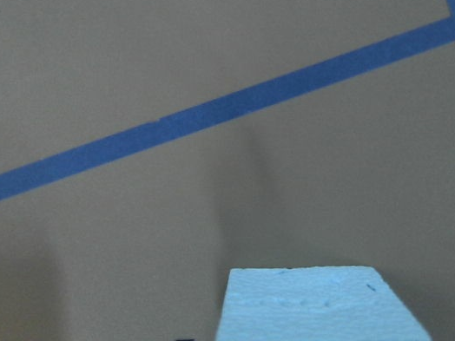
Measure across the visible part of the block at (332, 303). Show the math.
Actual span ≈ 5.8 cm
Edges: (224, 303), (402, 303)
Span in the image = 402 − 224 = 178 px
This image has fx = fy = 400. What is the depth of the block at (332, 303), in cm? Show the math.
Distance from the camera = focal length × actual span / span in the image = 400 × 5.8 / 178 = 13.0 cm
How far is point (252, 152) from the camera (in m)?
0.163
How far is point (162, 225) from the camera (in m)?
0.162
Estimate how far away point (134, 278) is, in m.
0.162
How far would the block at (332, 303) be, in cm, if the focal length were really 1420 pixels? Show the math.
Distance from the camera = focal length × actual span / span in the image = 1420 × 5.8 / 178 = 46.3 cm
